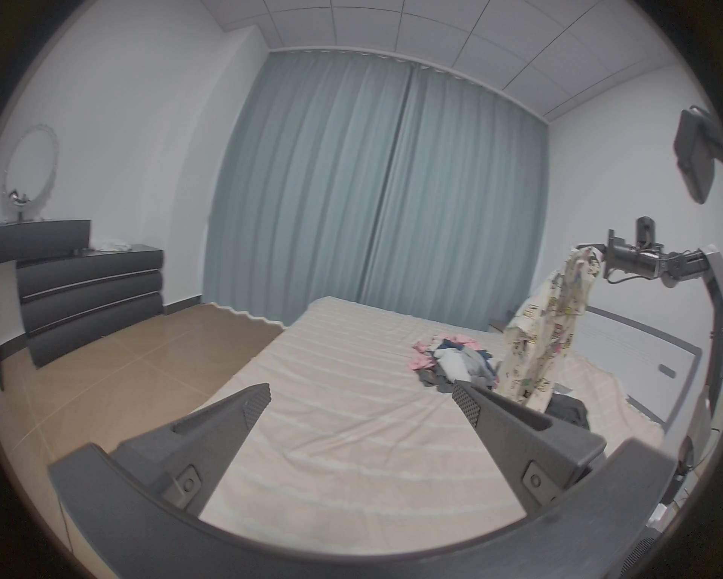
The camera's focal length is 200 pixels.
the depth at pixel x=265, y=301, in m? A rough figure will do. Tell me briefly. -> Measured from the camera, pixel x=265, y=301 is 1.71 metres away.
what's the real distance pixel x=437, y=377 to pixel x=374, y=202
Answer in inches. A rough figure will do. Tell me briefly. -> Between pixel x=437, y=377 and pixel x=374, y=202, the distance is 54 inches.
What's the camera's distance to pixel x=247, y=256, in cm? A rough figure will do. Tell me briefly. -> From where the picture was taken, pixel x=247, y=256 is about 161 centimetres away.
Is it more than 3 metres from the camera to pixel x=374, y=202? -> No
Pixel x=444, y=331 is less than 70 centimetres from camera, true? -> No
